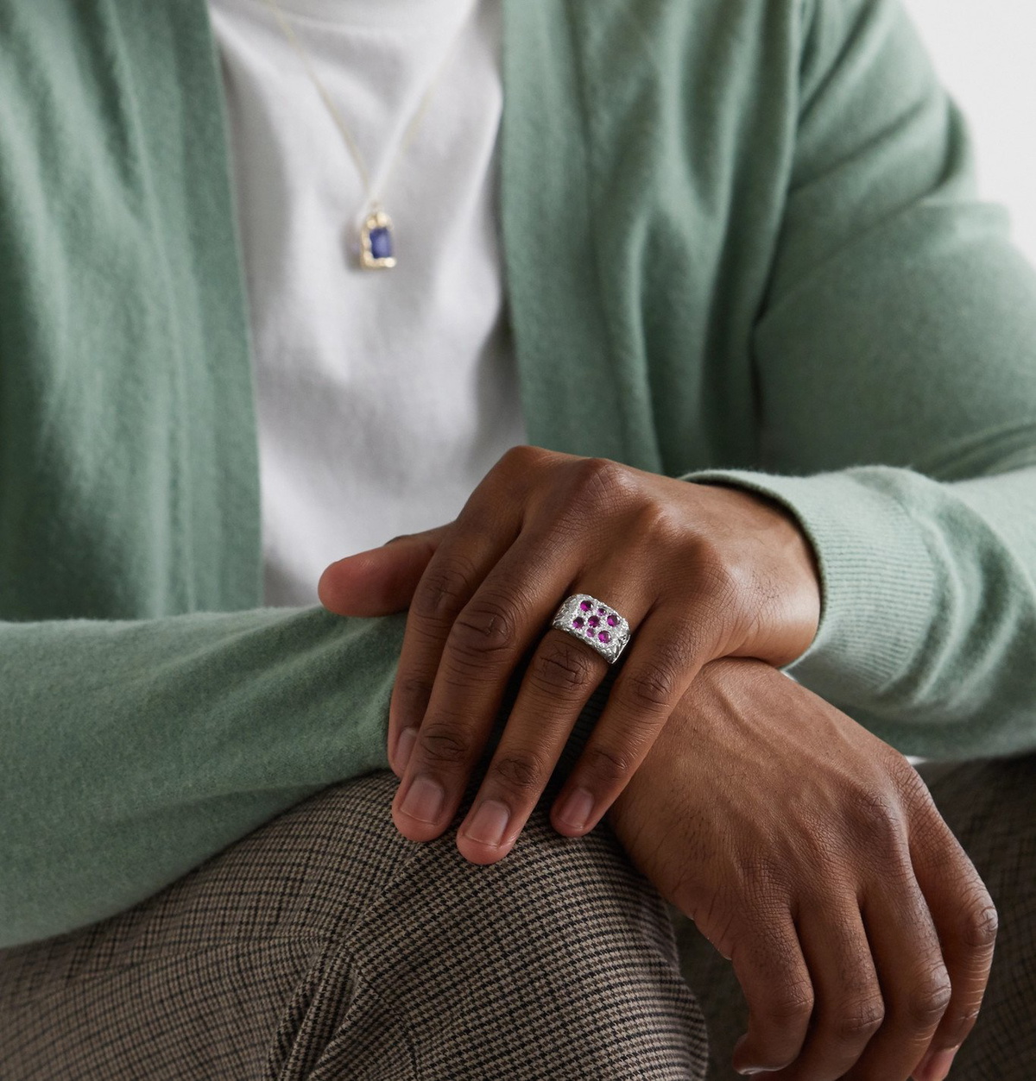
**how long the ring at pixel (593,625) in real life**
2.2 cm.

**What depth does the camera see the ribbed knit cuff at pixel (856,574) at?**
55.9 cm.

